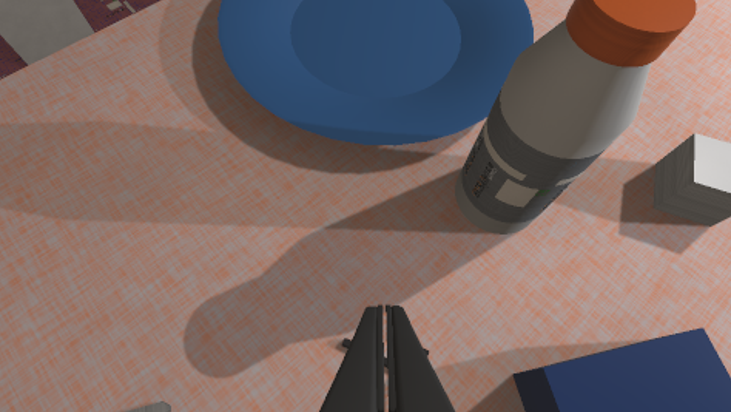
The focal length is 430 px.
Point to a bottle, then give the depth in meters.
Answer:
(571, 93), 0.135 meters

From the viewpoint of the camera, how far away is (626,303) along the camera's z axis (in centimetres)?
21.0

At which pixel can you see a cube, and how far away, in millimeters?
(707, 181), 206 millimeters

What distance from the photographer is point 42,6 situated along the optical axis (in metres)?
1.324

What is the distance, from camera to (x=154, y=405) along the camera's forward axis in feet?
0.591

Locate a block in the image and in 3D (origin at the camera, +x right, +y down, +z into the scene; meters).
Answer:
(631, 403), at (0.099, 0.073, 0.160)

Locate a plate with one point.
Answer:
[373, 31]

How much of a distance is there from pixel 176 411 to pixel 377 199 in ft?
0.436

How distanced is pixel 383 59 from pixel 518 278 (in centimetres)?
15.2

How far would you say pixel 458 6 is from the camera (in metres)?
0.285

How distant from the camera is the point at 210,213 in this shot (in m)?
0.221

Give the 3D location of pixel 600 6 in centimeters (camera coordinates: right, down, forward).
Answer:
(6.4, -5.4, 11.6)

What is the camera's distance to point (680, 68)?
0.278 metres

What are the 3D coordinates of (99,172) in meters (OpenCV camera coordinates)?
(-0.142, -0.018, 0.228)

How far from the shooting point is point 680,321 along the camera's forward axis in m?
0.208

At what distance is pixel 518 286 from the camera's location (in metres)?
0.212
